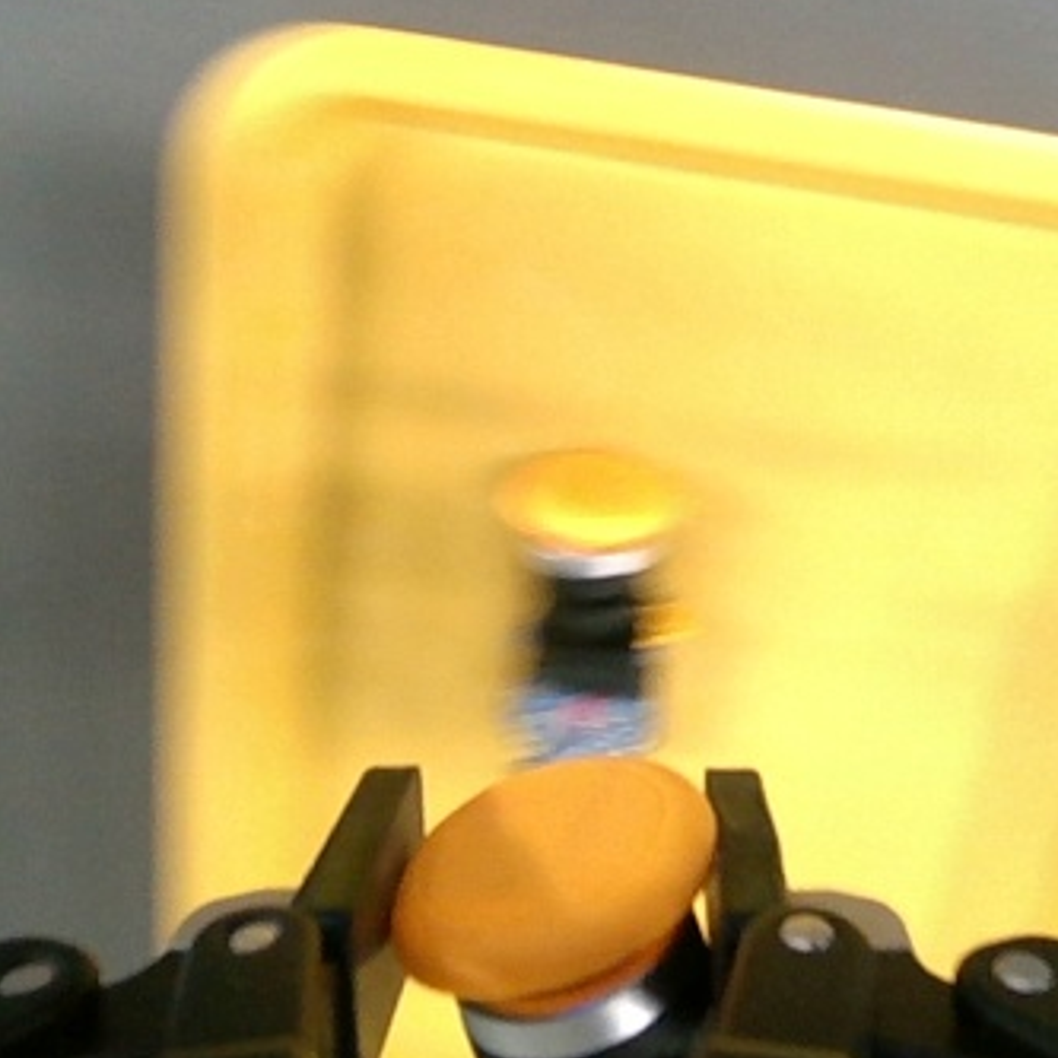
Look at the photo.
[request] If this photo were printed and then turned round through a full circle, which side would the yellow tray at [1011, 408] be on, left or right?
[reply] Right
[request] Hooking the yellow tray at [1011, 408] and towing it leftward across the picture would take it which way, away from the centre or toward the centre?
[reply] Toward the centre
